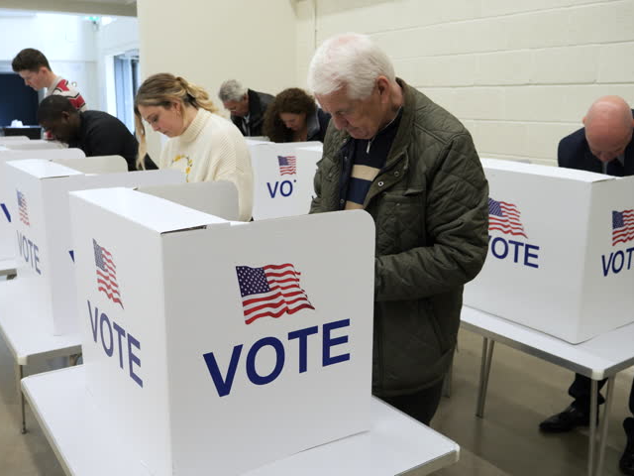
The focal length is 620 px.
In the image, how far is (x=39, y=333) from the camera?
5.44ft

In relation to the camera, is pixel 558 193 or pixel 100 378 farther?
pixel 558 193

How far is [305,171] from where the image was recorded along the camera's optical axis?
2.62 metres

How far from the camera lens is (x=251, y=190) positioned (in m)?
2.06

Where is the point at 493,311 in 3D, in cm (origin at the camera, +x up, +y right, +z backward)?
(-22, 53, -187)

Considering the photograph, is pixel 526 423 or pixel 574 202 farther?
pixel 526 423

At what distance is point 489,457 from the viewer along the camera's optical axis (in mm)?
2214

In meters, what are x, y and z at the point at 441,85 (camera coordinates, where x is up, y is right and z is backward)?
(0.94, 0.77, -3.86)

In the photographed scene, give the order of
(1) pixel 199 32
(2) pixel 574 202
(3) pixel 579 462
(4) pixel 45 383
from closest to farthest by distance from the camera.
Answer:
(4) pixel 45 383, (2) pixel 574 202, (3) pixel 579 462, (1) pixel 199 32

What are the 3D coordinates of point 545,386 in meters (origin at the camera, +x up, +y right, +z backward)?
(-0.65, 1.01, -2.77)

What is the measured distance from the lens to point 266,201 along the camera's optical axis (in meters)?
3.08

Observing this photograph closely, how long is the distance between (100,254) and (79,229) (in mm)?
126

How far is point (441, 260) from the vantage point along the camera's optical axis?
3.76 ft

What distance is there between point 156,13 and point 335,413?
14.4ft

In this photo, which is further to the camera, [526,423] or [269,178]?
[269,178]

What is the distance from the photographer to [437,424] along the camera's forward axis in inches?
95.6

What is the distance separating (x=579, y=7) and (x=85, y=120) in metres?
2.35

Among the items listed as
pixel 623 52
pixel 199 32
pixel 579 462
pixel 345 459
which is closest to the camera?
pixel 345 459

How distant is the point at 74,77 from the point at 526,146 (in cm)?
922

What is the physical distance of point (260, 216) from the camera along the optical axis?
10.2 ft

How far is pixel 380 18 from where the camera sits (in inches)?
168

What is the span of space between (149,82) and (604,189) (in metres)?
1.39

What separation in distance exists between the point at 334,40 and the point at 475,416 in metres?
1.83
